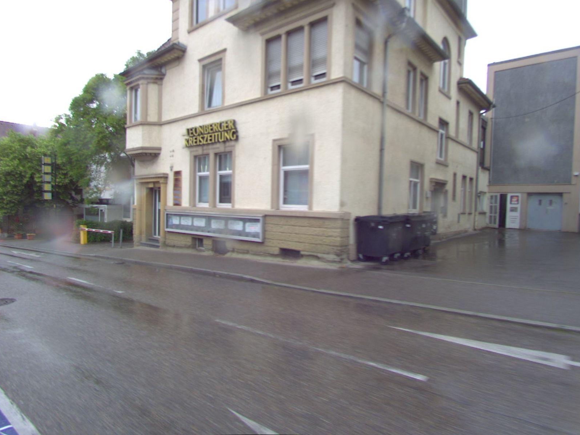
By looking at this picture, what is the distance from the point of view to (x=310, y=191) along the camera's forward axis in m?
10.8

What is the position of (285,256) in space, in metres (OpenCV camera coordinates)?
(-0.14, 1.16, 11.11)

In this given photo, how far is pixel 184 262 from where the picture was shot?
36.5ft

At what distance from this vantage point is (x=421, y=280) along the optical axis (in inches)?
314

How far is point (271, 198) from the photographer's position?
11.2m

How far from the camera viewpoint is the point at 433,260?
10607 millimetres

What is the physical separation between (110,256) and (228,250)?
4901 mm

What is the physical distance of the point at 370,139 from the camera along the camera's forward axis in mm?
10925

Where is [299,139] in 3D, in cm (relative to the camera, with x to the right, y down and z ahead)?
(26, -222, 1057)

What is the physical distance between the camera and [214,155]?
42.6ft

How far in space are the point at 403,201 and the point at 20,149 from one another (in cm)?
3530

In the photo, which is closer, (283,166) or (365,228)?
(365,228)

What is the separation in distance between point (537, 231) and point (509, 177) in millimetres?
3463

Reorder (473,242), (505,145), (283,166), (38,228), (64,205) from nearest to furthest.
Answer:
1. (283,166)
2. (473,242)
3. (505,145)
4. (38,228)
5. (64,205)

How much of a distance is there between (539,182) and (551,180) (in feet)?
1.78

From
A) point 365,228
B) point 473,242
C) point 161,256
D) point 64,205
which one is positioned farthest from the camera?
point 64,205

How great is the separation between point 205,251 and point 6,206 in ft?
90.8

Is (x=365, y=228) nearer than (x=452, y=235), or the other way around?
(x=365, y=228)

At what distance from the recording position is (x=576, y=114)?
2125 cm

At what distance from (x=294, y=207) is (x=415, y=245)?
12.2 feet

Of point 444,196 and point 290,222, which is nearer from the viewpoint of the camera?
point 290,222

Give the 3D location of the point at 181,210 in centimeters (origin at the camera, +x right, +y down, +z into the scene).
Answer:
(-430, -29, 1407)

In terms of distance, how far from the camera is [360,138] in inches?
412
